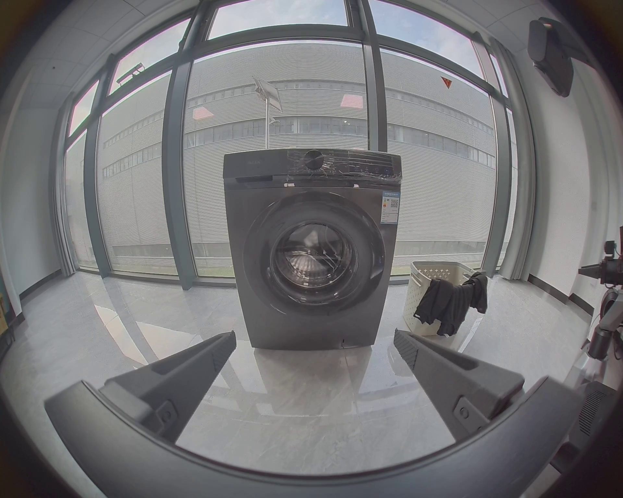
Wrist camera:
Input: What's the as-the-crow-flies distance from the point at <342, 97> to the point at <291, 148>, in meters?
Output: 0.919
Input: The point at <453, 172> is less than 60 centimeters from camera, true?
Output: no
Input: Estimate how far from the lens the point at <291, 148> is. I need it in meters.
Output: 0.463
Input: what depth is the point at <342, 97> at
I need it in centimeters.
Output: 91.3
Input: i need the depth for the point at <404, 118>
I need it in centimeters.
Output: 94.2
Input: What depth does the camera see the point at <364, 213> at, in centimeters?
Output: 52.4
